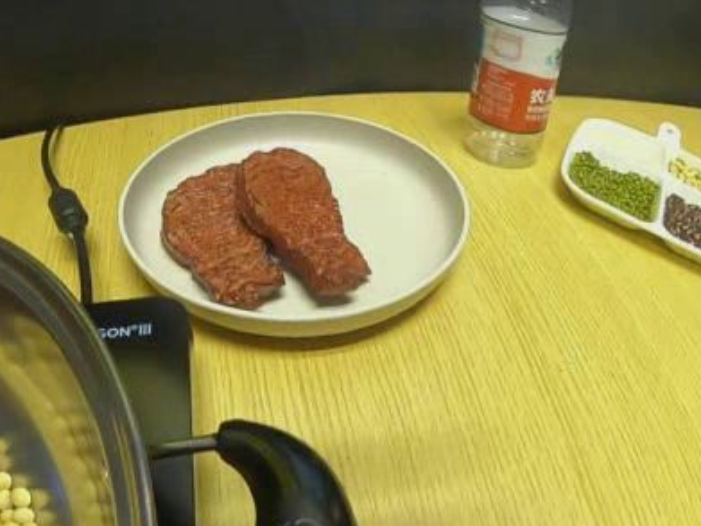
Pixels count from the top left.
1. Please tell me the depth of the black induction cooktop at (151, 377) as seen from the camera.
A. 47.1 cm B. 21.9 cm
B
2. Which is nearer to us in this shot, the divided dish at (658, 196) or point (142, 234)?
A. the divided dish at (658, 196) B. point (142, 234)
B
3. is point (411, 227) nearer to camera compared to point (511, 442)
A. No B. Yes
A
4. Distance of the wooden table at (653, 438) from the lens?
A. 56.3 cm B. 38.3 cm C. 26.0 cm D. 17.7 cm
C
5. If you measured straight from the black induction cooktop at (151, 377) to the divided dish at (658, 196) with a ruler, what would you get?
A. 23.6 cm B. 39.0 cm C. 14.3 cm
B
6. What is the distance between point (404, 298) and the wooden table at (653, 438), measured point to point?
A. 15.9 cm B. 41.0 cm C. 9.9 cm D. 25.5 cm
A
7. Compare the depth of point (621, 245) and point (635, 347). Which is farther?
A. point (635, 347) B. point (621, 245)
B
